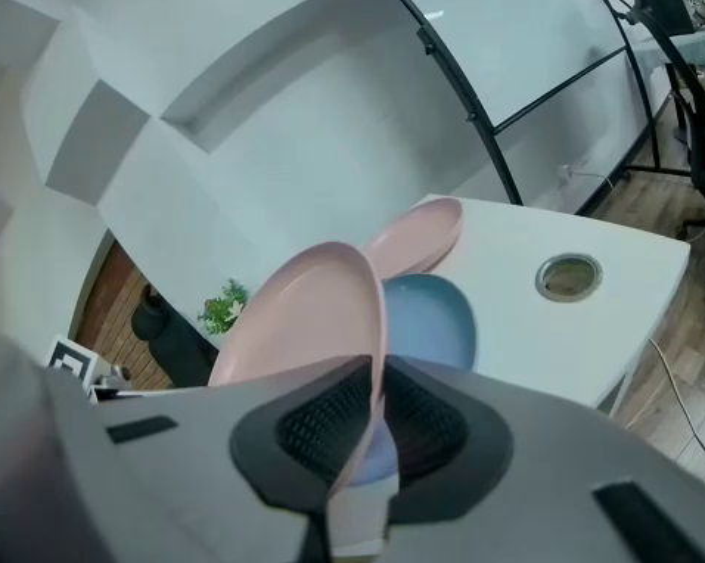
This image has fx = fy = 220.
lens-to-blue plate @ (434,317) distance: 23.5 cm
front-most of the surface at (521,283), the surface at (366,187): The surface at (521,283)
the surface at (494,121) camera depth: 40.9 cm
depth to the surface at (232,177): 71.8 cm
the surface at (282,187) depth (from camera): 74.6 cm
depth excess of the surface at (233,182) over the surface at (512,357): 56.6 cm
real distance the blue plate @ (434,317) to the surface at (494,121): 54.9 cm
